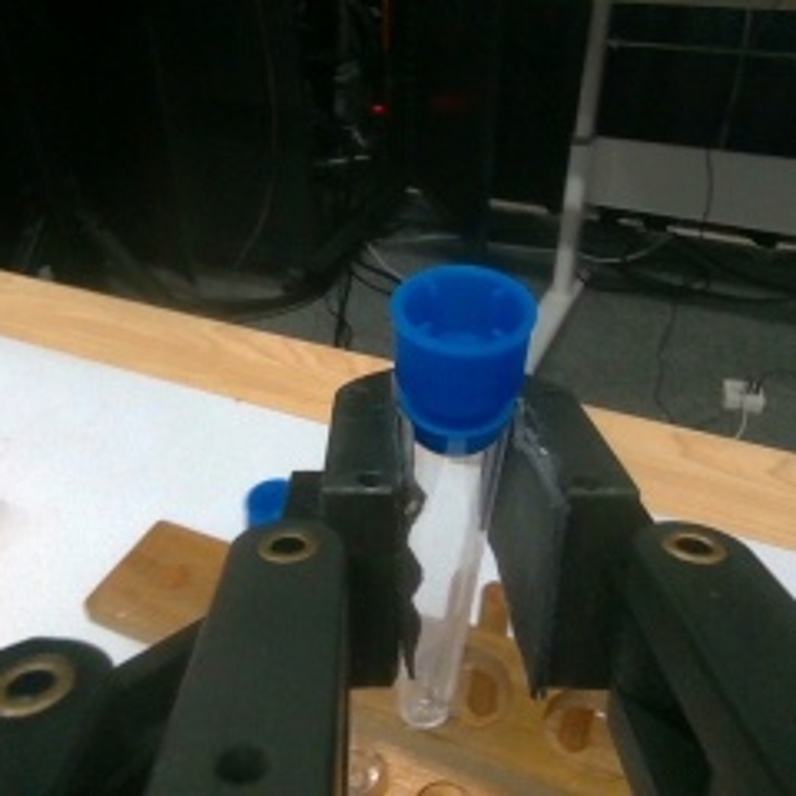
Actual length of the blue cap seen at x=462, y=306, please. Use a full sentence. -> The real-world length of the blue cap seen at x=462, y=306 comes to approximately 0.020 meters.
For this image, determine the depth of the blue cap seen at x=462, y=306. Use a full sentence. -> The estimated depth of the blue cap seen at x=462, y=306 from the camera is 0.075 meters.
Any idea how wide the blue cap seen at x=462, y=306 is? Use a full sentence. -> The real width of the blue cap seen at x=462, y=306 is roughly 0.013 meters.
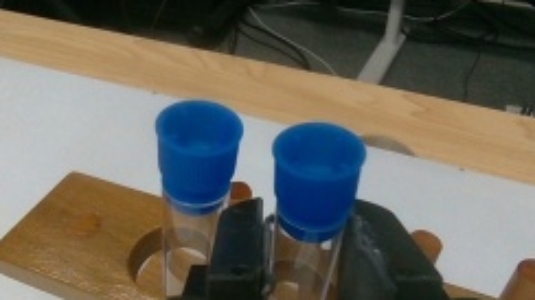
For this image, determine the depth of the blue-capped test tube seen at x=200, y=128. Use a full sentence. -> The estimated depth of the blue-capped test tube seen at x=200, y=128 from the camera is 0.091 meters.
